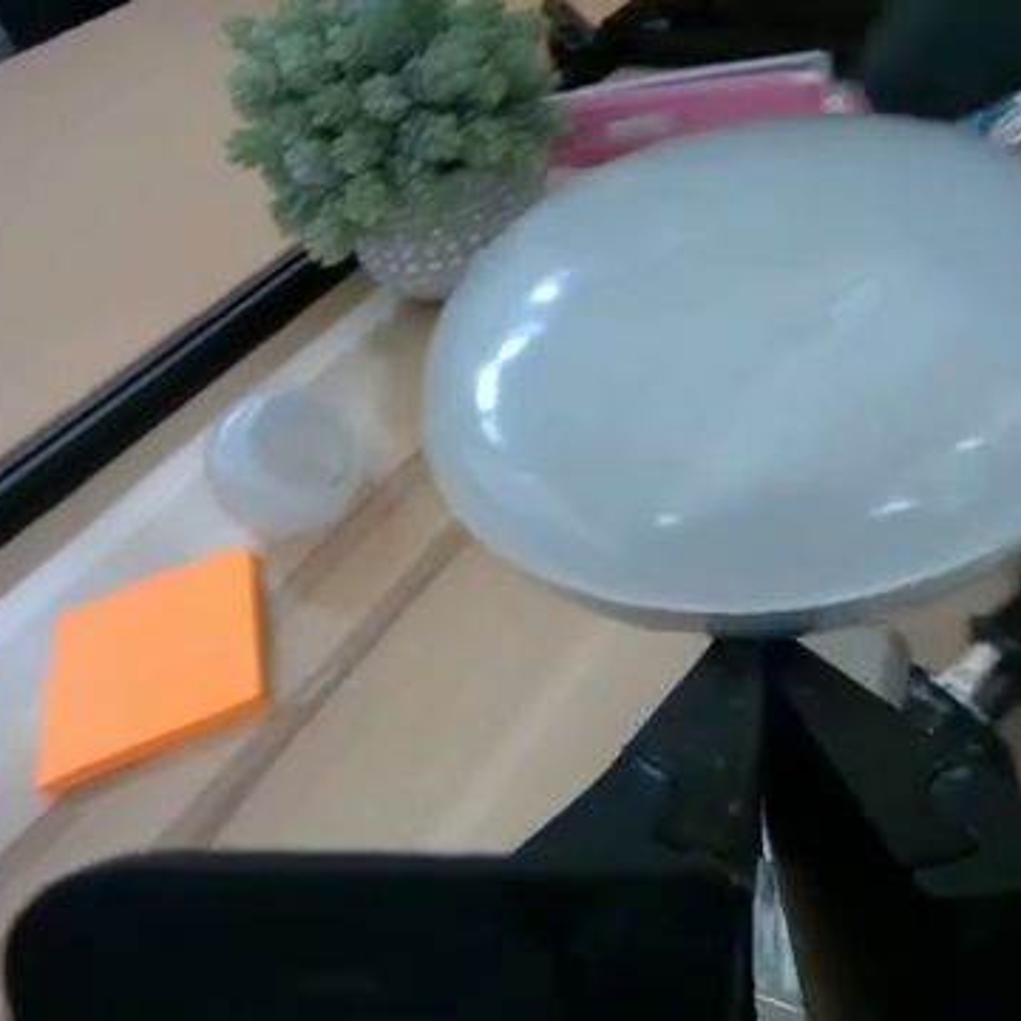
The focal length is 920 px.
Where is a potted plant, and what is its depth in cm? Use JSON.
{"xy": [401, 117], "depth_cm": 37.1}
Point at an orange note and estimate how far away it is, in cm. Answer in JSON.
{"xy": [157, 679], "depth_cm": 31.0}
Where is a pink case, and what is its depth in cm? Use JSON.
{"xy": [622, 117], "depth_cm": 48.9}
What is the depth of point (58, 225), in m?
0.64
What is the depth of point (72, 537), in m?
0.38
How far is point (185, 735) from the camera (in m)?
0.30
